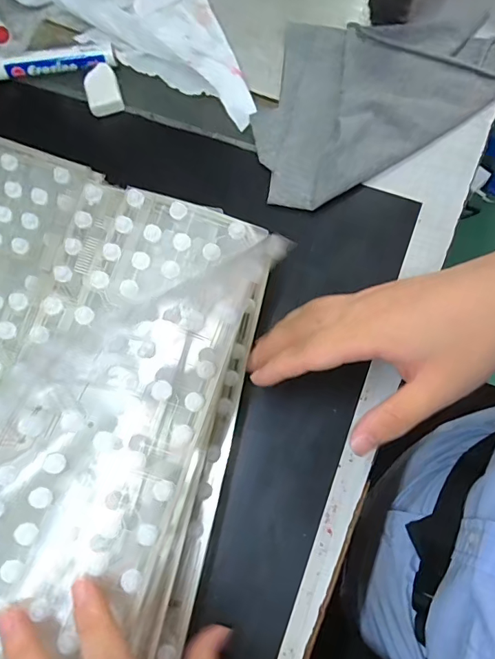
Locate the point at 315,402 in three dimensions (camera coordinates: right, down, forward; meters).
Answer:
(0.048, 0.052, 0.304)

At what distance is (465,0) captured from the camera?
1.350 ft

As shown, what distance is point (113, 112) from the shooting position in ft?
1.264

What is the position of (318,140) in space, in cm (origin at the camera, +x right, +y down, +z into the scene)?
(5.6, -14.2, 36.0)

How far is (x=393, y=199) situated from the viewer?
35.4 cm

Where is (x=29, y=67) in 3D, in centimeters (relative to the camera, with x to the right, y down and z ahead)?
(-17.3, -20.7, 39.6)

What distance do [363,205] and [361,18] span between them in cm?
17.0

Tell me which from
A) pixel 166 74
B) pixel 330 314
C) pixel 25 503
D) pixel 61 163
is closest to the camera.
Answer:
pixel 25 503

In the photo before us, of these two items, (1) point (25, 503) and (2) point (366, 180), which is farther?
(2) point (366, 180)

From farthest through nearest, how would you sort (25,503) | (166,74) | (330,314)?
(166,74) → (330,314) → (25,503)

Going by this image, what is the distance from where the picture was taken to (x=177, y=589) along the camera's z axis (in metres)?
0.258

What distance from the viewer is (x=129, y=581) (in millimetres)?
220

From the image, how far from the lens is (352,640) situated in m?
0.418

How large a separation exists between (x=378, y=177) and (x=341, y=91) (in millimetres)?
77

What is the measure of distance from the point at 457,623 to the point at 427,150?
0.333 m

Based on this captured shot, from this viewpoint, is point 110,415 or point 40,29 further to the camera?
point 40,29

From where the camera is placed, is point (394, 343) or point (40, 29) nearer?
point (394, 343)

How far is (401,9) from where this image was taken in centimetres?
38.1

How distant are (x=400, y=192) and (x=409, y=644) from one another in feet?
1.153

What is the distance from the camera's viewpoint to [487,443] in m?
0.376

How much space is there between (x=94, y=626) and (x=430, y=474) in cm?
29.2

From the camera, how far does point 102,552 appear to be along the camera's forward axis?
0.730 feet

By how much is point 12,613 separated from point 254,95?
1.283 feet
